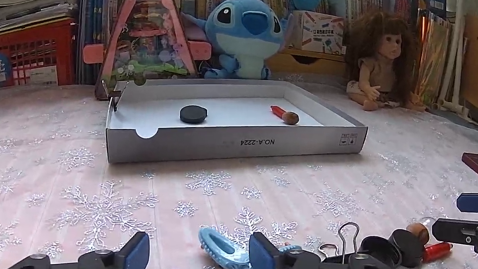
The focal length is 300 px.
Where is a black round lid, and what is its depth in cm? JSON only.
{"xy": [193, 114], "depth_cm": 38.6}
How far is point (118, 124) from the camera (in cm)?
35.2
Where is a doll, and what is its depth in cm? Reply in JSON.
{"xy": [381, 51], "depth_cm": 54.2}
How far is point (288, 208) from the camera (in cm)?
23.5
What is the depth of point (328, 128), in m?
0.311
